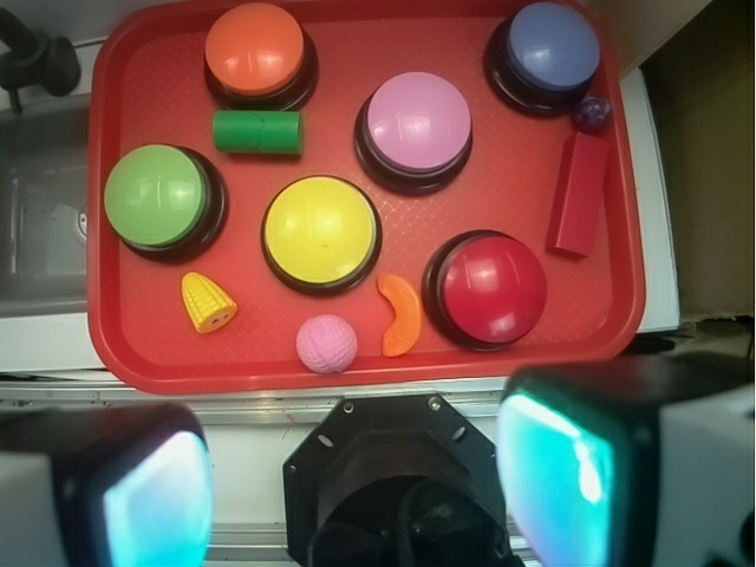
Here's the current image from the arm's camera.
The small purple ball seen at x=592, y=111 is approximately 2.7 centimetres in width.
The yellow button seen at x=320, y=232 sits 25.6 centimetres from the camera.
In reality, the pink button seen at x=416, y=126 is 7.2 centimetres wide.
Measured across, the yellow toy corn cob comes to 2.8 centimetres.
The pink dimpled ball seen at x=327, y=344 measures 4.0 centimetres across.
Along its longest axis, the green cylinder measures 6.3 centimetres.
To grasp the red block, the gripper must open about 3.3 centimetres.
